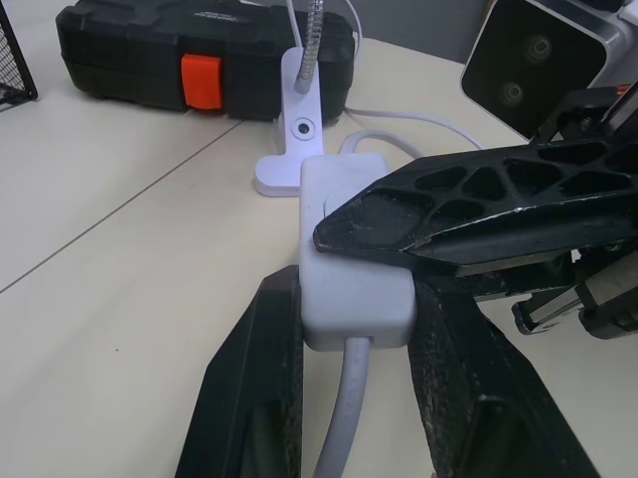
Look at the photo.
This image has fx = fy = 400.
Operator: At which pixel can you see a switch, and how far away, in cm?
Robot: x=355, y=300, 7.9 cm
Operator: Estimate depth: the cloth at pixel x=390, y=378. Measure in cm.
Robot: Can't see any cloth.
